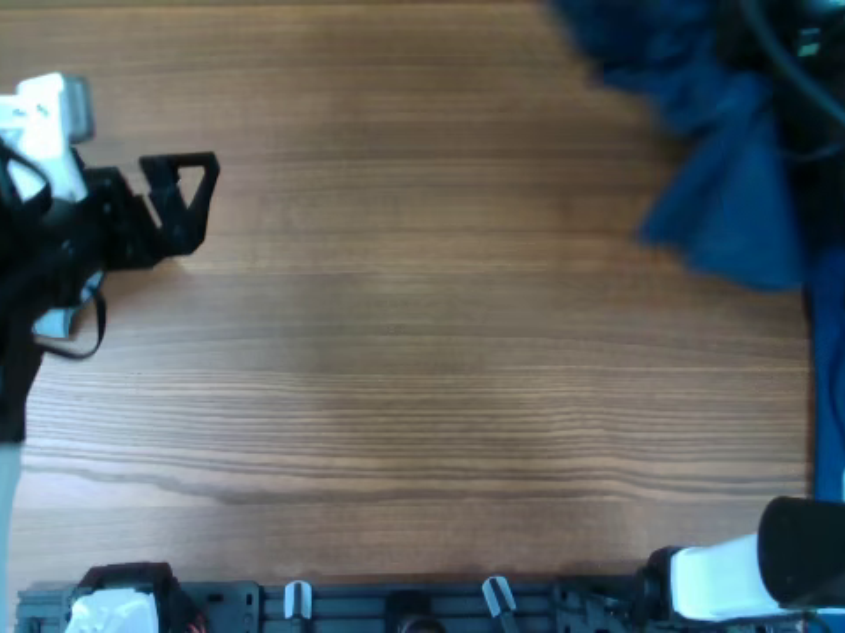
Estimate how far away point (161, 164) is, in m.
0.519
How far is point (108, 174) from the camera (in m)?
0.631
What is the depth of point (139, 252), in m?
0.534
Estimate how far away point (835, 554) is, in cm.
41.9
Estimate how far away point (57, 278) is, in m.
0.497
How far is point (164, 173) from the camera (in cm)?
52.2
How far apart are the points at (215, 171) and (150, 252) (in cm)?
9.2
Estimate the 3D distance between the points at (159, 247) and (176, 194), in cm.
4.0
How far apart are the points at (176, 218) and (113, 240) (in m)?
0.046
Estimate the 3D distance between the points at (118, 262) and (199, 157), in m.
0.095
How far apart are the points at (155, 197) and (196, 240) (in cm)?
3.8
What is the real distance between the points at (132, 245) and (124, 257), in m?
0.016
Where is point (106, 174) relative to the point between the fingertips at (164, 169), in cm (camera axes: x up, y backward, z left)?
-0.2, -1.1, 4.8
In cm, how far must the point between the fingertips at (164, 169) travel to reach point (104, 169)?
5.0
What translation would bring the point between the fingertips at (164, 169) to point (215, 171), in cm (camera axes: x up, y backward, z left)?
-0.6, 2.6, -4.5
